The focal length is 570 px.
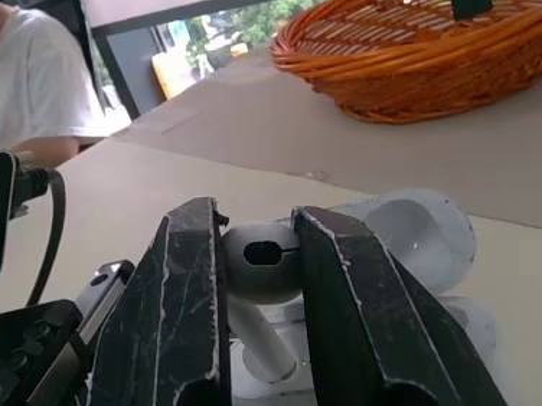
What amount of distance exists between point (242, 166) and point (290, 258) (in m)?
0.370

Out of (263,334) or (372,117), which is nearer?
(263,334)

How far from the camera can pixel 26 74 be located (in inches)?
39.78

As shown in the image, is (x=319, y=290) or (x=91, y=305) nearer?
(x=319, y=290)

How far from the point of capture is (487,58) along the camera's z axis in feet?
1.228

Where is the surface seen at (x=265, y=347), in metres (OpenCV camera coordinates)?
(-0.001, 0.031, 0.123)

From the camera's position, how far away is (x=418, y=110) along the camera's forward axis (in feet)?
1.365

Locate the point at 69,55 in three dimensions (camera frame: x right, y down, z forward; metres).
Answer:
(-0.387, -0.283, 1.029)

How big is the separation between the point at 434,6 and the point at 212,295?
0.534 m

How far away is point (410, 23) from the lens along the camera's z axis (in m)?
0.544

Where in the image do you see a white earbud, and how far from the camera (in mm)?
(261, 262), 96 mm

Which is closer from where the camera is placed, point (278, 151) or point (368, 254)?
point (368, 254)

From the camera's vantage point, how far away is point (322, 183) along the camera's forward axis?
39.6cm

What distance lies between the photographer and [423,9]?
0.542 m

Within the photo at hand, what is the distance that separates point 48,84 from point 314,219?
3.400ft

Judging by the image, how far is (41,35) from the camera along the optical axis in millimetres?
1005

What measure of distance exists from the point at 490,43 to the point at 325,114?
16.2 cm

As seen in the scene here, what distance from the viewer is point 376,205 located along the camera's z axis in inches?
4.77
